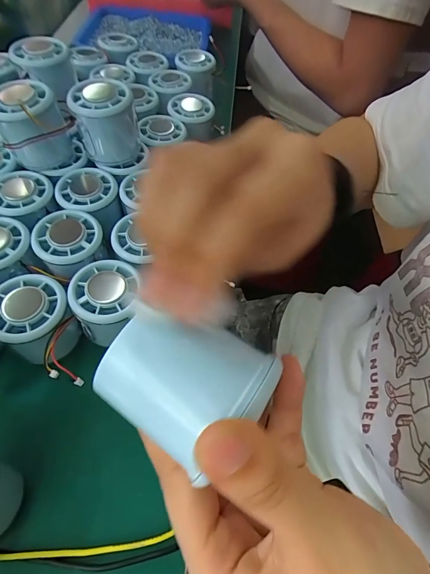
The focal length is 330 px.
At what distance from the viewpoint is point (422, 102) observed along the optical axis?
0.857ft

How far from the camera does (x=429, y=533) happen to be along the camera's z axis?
0.228 m

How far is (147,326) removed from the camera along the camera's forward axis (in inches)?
4.70

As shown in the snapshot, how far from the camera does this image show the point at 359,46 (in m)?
0.460

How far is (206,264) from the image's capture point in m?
0.118

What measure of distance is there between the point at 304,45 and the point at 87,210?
1.425ft

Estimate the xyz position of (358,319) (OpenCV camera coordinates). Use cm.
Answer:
(17.2, 3.9, 40.1)

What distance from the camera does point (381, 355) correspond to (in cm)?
30.7

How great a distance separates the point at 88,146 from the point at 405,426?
367 millimetres

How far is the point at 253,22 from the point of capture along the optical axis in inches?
25.60

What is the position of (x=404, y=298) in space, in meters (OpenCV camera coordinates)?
(0.149, 0.009, 0.263)

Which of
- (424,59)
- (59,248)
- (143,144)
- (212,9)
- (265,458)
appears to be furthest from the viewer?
(424,59)

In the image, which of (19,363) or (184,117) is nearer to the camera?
(19,363)

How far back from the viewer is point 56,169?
0.328 m

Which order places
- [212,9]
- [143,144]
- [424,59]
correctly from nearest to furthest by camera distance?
1. [143,144]
2. [212,9]
3. [424,59]

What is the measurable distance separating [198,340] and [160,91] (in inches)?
15.81

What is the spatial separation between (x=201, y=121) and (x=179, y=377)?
1.178ft

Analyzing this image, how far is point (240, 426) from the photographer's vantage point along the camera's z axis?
0.103m

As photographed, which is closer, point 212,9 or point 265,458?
point 265,458

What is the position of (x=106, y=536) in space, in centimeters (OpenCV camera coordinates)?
(-7.2, 16.6, 22.2)

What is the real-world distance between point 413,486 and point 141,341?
0.761 ft

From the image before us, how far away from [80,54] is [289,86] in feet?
1.232

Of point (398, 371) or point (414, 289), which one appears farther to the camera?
point (398, 371)
